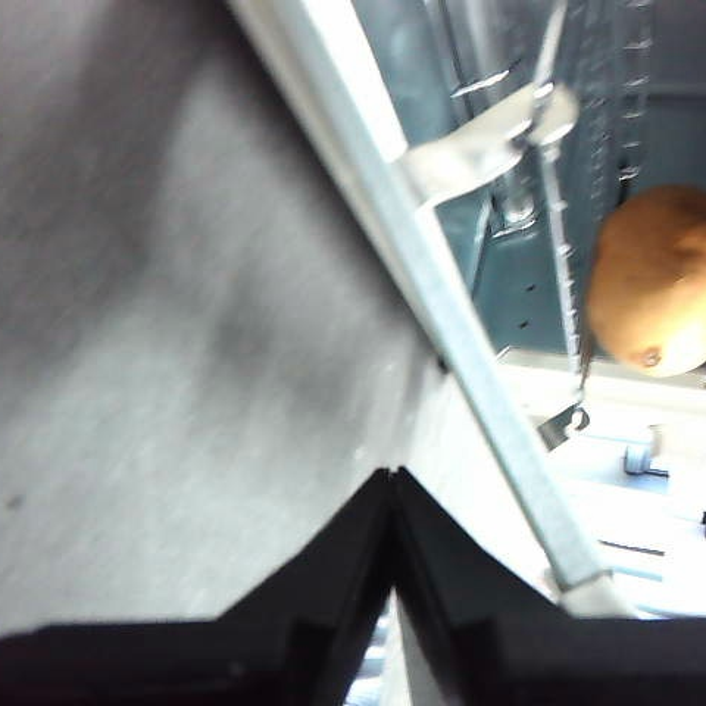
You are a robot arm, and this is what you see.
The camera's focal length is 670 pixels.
- Operator question: is the potato to the gripper's left in this view? (Y/N)
- N.
